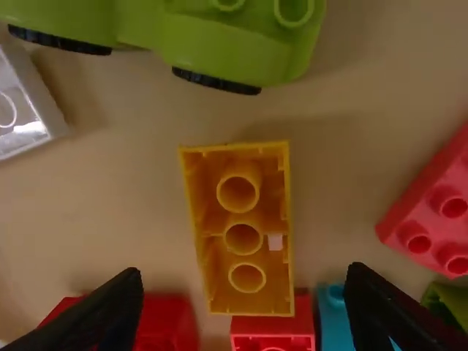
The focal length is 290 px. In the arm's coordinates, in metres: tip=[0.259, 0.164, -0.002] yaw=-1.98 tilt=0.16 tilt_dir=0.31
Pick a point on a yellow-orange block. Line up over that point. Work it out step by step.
Yellow-orange block: pixel (243, 229)
Where the gripper would land: (243, 269)
Offset right in the picture ≈ 0.000 m
Offset up in the picture ≈ 0.013 m
Picture right, in the arm's axes = (cos(yaw), sin(yaw)) = (cos(-1.98), sin(-1.98)) = (-0.398, -0.917)
Picture up, in the arm's axes = (-sin(yaw), cos(yaw)) = (0.917, -0.398)
Move = offset right × picture right + offset up × picture up = 0.000 × (-0.398, -0.917) + 0.013 × (0.917, -0.398) = (0.012, -0.005) m
New position = tip + move = (0.259, 0.164) + (0.012, -0.005) = (0.271, 0.159) m
Length of the move = √(0.012² + (-0.005)²) = 0.013 m
Already lined up (within 0.02 m)? 0.013 < 0.02, so yes
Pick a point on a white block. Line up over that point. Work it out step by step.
White block: pixel (25, 110)
Where the gripper would land: (243, 269)
Offset right in the picture ≈ -0.082 m
Offset up in the picture ≈ 0.053 m
Picture right, in the arm's axes = (cos(yaw), sin(yaw)) = (cos(-1.98), sin(-1.98)) = (-0.398, -0.917)
Picture up, in the arm's axes = (-sin(yaw), cos(yaw)) = (0.917, -0.398)
Move = offset right × picture right + offset up × picture up = -0.082 × (-0.398, -0.917) + 0.053 × (0.917, -0.398) = (0.081, 0.054) m
New position = tip + move = (0.259, 0.164) + (0.081, 0.054) = (0.340, 0.218) m
Length of the move = √(0.081² + 0.054²) = 0.097 m
Already lined up (within 0.02 m)? 0.097 ≥ 0.02, so no
